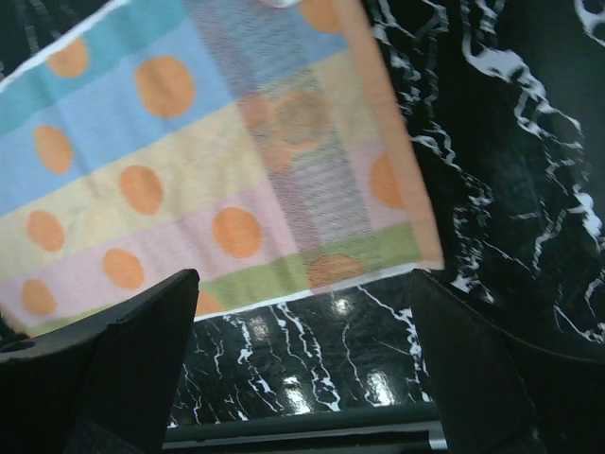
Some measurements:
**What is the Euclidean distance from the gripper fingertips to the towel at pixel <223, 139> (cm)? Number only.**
15.9

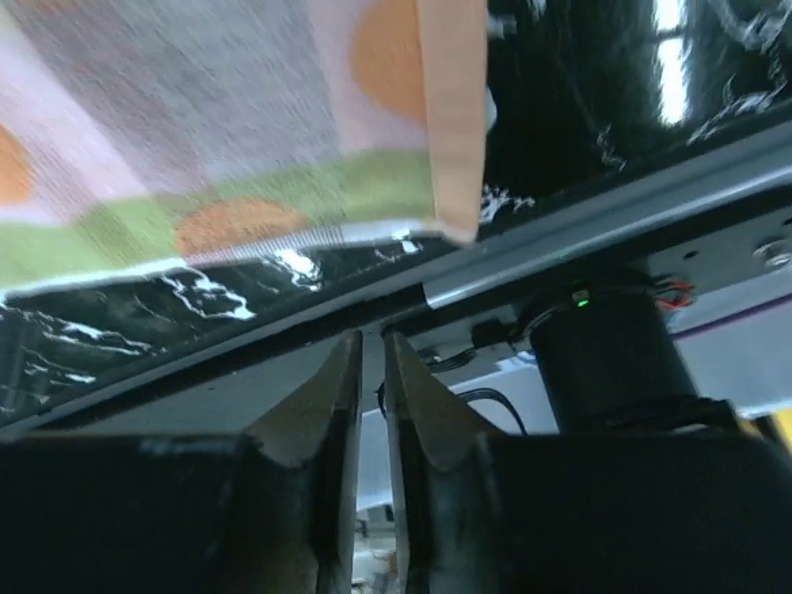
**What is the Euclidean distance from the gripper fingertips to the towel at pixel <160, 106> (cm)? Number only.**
8.6

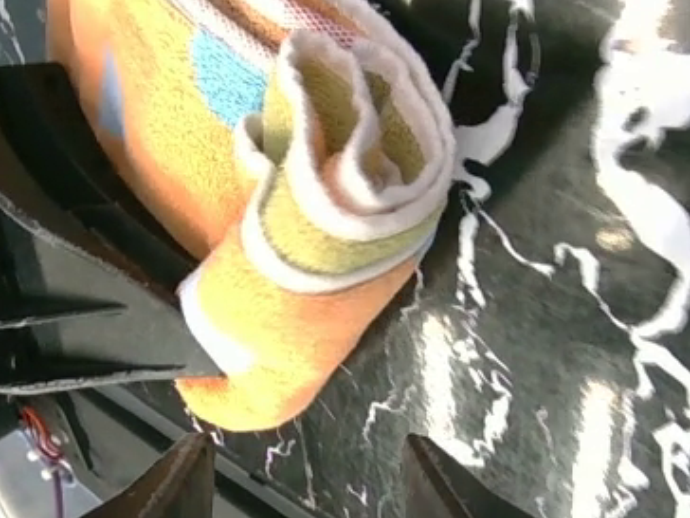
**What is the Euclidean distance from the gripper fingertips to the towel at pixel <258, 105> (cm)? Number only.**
8.3

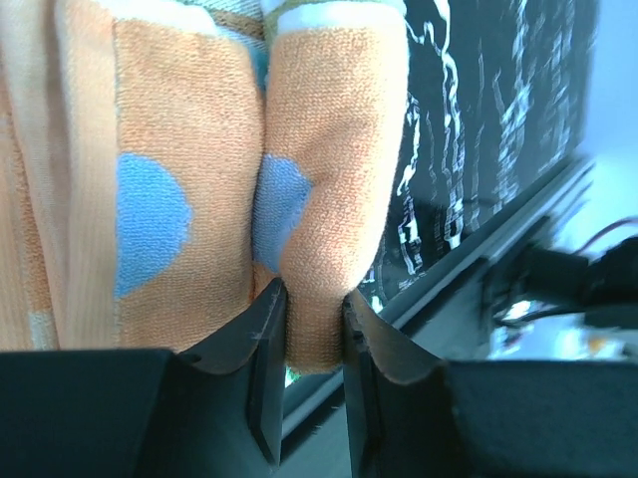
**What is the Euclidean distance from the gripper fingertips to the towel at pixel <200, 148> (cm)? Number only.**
6.6

